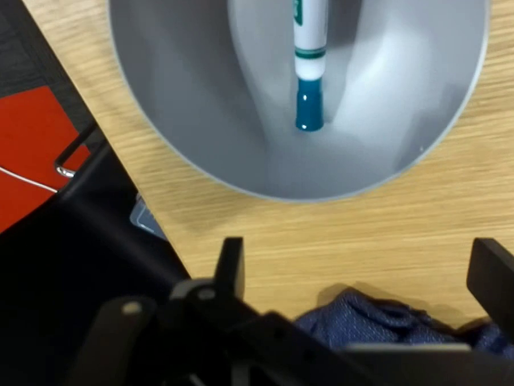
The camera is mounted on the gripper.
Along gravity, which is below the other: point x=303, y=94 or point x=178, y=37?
point x=303, y=94
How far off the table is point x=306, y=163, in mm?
approximately 37 mm
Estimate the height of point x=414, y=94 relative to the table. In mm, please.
approximately 29 mm
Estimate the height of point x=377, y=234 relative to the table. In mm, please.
approximately 0 mm
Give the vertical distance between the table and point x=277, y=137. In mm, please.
approximately 17 mm
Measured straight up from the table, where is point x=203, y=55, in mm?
approximately 27 mm
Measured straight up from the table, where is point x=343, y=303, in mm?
approximately 21 mm
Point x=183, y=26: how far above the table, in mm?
approximately 37 mm
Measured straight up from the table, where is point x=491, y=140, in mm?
approximately 0 mm
